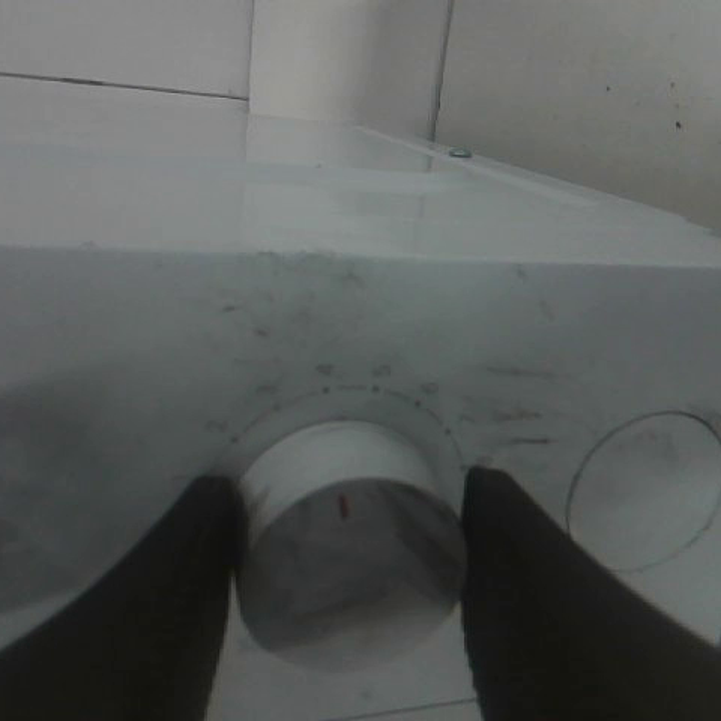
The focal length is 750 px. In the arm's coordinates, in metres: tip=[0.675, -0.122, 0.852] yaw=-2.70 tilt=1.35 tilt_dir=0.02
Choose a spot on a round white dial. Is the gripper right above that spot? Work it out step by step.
Round white dial: at (349, 547)
Going straight down, the gripper lands at: (343, 526)
Error right in the picture ≈ 0.008 m
Error up in the picture ≈ -0.002 m
Picture right, in the arm's axes = (cos(yaw), sin(yaw)) = (cos(-2.70), sin(-2.70)) = (-0.904, -0.427)
Picture up, in the arm's axes = (-sin(yaw), cos(yaw)) = (0.427, -0.904)
Move = error right × picture right + error up × picture up = 0.008 × (-0.904, -0.427) + (-0.002) × (0.427, -0.904) = (-0.008, -0.002) m
Target = tip + move = (0.675, -0.122) + (-0.008, -0.002) = (0.667, -0.124) m
Length of the move = √((-0.008)² + (-0.002)²) = 0.008 m
Lined up (within 0.02 m)? 0.008 < 0.02, so yes
